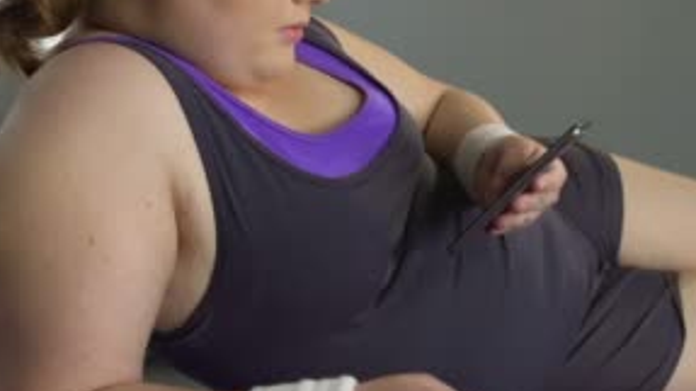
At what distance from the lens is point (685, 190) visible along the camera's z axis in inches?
49.8

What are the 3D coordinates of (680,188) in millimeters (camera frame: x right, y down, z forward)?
(363, -8, 1265)

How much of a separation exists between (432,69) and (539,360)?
2.37m

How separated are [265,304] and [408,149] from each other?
0.19m

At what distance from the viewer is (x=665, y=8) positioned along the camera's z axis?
2.96m

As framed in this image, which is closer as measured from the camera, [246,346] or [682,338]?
[246,346]

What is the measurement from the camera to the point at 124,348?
812mm

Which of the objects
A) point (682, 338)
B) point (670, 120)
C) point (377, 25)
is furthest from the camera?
point (377, 25)

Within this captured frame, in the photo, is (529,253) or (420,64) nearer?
(529,253)

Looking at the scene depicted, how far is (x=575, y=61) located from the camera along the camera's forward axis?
123 inches

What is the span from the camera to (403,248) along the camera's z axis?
0.99 meters

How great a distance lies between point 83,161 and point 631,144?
2373 mm

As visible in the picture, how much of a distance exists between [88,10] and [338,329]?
1.05ft

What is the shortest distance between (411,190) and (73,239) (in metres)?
0.32

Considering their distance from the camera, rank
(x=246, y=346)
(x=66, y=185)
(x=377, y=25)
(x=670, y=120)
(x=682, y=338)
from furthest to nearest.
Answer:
1. (x=377, y=25)
2. (x=670, y=120)
3. (x=682, y=338)
4. (x=246, y=346)
5. (x=66, y=185)

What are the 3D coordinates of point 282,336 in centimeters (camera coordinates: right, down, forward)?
(-5, 11, 93)

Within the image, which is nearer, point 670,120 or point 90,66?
point 90,66

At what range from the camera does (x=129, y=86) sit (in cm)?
85

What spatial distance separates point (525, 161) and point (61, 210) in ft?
1.18

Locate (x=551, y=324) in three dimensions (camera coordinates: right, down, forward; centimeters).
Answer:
(19, 12, 107)

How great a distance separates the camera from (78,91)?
0.85m

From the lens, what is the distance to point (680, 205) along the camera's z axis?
49.1 inches

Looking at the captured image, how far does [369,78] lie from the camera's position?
1.07 meters
